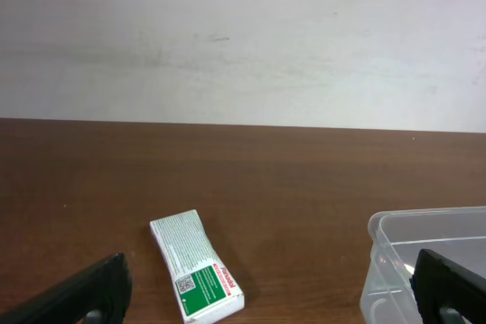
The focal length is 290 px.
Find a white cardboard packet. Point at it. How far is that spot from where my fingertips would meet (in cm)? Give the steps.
Where the fingertips would meet: pixel (272, 267), depth ~ 9.5 cm
White cardboard packet: pixel (206, 288), depth ~ 24.7 cm
Ahead = object depth - fingertip depth = 24.7 - 9.5 = 15.2 cm
Right of the fingertips ~ -5.7 cm
Down from the fingertips ~ 7.2 cm
Total distance = sqrt(ahead**2 + right**2 + down**2) = sqrt(15.2**2 + (-5.7)**2 + 7.2**2) = 17.8 cm
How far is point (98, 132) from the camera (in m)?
0.545
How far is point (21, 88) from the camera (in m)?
0.540
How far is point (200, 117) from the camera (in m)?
0.611
